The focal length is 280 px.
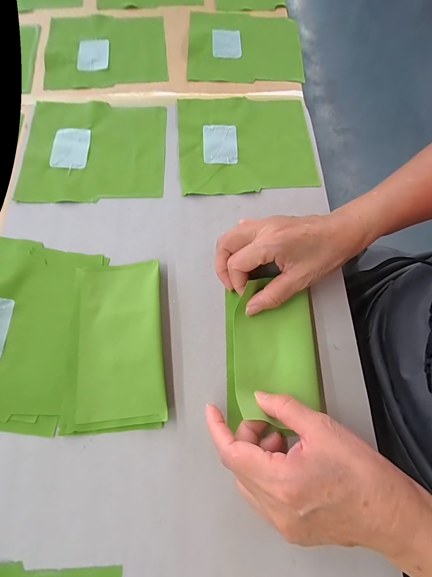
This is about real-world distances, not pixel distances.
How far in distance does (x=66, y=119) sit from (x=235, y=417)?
398mm

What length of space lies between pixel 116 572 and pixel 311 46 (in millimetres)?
2191

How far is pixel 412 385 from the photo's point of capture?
275 millimetres

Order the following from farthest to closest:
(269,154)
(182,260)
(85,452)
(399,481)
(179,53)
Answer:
(179,53) > (269,154) > (182,260) > (85,452) > (399,481)

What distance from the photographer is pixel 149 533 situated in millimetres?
218

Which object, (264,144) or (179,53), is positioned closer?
(264,144)

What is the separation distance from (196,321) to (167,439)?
0.354 feet

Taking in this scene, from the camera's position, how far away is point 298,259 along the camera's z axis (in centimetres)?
24.6

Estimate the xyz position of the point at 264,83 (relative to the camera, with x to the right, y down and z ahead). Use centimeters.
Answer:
(6.6, -28.2, 38.1)

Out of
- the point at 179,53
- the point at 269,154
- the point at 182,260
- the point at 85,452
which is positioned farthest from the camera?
the point at 179,53

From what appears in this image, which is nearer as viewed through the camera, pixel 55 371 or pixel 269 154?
pixel 55 371

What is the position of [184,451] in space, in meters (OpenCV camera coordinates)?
(-0.027, 0.140, 0.239)

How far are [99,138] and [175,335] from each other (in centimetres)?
26.3

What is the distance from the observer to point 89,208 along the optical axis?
1.031ft

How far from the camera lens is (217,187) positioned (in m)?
0.326

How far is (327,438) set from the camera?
0.195m

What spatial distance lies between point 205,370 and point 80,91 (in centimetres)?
39.3

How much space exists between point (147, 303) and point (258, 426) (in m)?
0.149

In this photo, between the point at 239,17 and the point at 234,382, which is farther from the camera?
the point at 239,17

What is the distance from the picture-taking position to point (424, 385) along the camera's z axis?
26.5 centimetres

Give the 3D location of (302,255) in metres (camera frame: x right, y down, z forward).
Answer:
(0.076, -0.029, 0.244)

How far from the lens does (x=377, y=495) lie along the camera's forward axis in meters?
0.170

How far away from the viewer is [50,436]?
9.34 inches
